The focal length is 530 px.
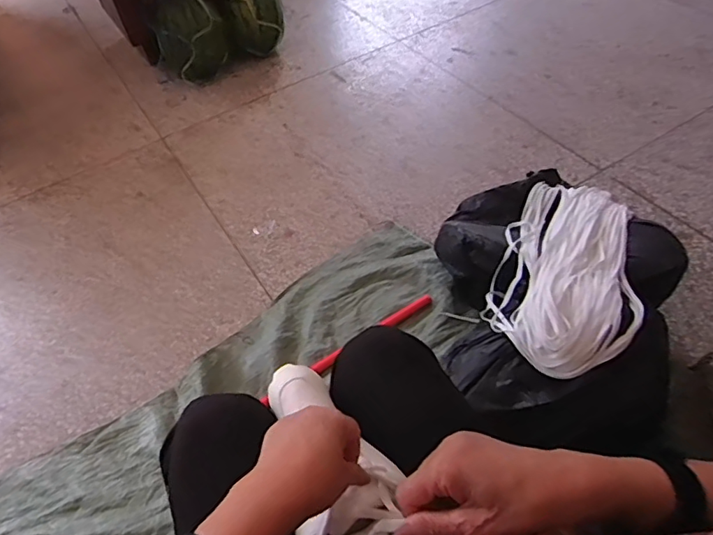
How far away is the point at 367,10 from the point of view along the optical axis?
231.8 centimetres

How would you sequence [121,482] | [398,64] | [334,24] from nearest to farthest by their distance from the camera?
1. [121,482]
2. [398,64]
3. [334,24]

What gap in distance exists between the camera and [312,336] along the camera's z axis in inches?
46.38

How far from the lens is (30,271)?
4.625 ft

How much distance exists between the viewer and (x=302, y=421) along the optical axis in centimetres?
44.1

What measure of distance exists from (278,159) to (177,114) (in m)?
0.488

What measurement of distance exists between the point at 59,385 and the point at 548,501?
112.5 centimetres

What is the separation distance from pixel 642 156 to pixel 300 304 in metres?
1.097

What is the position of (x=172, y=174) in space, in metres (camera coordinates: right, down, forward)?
(-0.565, -0.286, 1.622)

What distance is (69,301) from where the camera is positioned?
132.7 centimetres

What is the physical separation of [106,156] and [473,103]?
1219 mm

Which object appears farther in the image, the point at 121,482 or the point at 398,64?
the point at 398,64

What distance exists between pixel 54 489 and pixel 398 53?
1.802 m

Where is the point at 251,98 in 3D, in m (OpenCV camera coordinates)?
(-0.371, -0.600, 1.876)

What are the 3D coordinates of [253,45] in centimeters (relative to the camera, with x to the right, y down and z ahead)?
(-39.4, -84.5, 201.7)

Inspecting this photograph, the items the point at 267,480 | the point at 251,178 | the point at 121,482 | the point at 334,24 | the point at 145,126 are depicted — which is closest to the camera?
the point at 267,480

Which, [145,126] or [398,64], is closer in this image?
[145,126]

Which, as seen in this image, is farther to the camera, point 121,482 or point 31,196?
point 31,196

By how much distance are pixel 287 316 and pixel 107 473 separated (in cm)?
47.3

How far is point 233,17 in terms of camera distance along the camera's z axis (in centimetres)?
193.4

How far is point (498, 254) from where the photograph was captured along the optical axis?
1100mm

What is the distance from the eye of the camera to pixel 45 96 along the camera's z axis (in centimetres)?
201.8

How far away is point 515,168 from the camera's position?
5.139 ft
